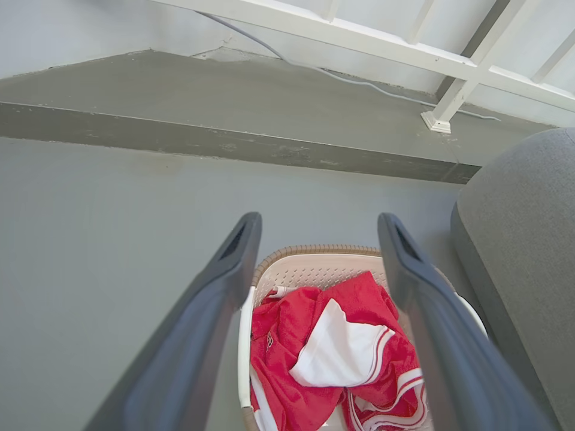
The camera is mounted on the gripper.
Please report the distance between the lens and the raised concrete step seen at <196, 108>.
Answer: 589 mm
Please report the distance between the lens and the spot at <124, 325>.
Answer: 412 mm
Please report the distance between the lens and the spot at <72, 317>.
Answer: 404 mm
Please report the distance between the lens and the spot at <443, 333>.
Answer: 60 mm
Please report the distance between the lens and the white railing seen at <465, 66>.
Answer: 642 mm
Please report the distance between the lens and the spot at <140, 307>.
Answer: 429 mm
